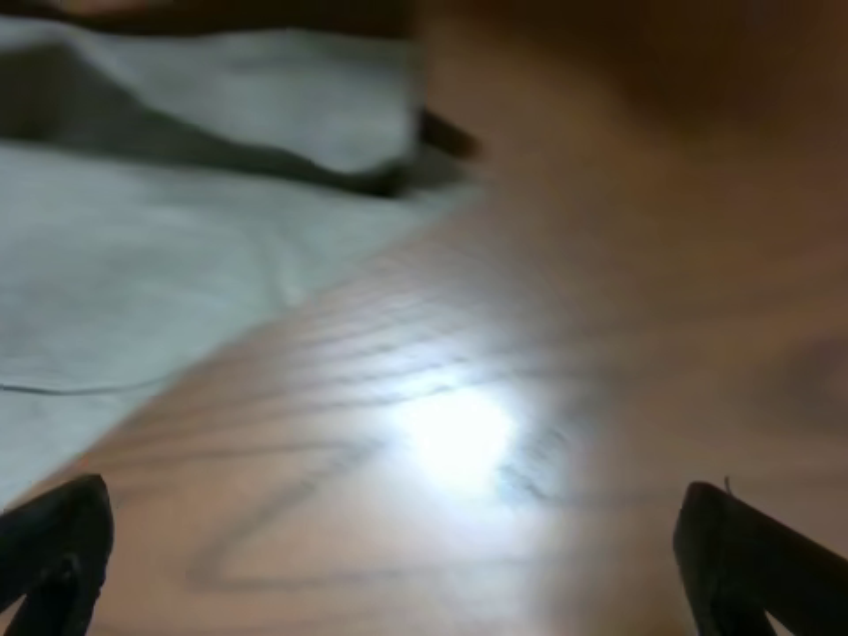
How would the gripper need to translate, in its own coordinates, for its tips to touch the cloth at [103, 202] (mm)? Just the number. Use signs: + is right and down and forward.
[-96, -27, 113]
